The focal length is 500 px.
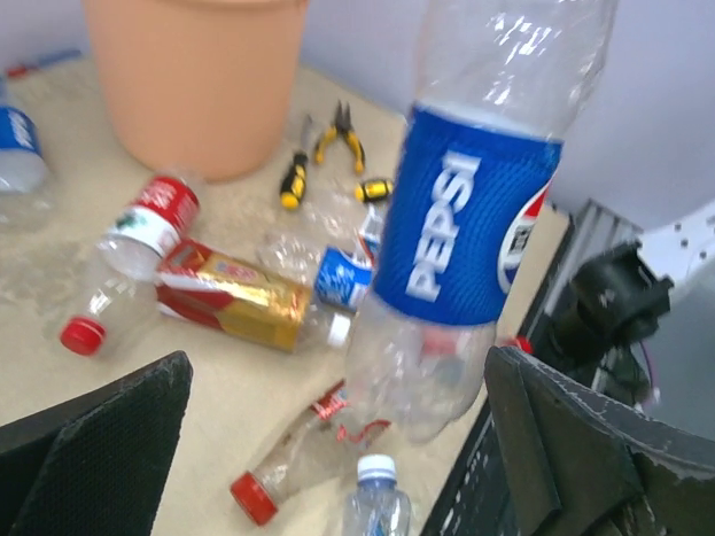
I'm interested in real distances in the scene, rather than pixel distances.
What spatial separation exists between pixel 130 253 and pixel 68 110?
294 millimetres

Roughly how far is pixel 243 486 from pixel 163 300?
188 mm

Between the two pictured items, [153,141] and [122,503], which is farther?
[153,141]

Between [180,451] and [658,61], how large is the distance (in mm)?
698

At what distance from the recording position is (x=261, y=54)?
493 millimetres

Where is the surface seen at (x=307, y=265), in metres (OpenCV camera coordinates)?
(-0.052, -0.002, 0.513)

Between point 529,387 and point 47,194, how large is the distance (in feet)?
1.89

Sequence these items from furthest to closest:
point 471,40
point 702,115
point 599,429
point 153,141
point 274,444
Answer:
1. point 702,115
2. point 153,141
3. point 274,444
4. point 471,40
5. point 599,429

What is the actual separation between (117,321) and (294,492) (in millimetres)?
229

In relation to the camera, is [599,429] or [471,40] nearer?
[599,429]

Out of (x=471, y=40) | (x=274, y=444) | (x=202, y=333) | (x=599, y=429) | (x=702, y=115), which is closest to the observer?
(x=599, y=429)

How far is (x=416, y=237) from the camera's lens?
183 millimetres

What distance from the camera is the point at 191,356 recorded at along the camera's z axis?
46.8 cm

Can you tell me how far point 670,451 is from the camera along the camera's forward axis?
7.1 cm

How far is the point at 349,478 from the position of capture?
0.43 m

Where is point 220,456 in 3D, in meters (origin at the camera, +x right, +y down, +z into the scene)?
(-0.115, 0.159, 0.419)

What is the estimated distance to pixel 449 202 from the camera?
0.562 ft

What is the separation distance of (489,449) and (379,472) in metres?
0.13

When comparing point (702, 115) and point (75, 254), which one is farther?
point (702, 115)

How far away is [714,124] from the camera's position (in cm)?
62.0

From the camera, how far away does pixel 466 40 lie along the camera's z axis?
158mm

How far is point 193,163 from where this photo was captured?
0.57 meters

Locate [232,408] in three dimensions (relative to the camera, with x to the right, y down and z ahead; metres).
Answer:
(-0.112, 0.126, 0.447)
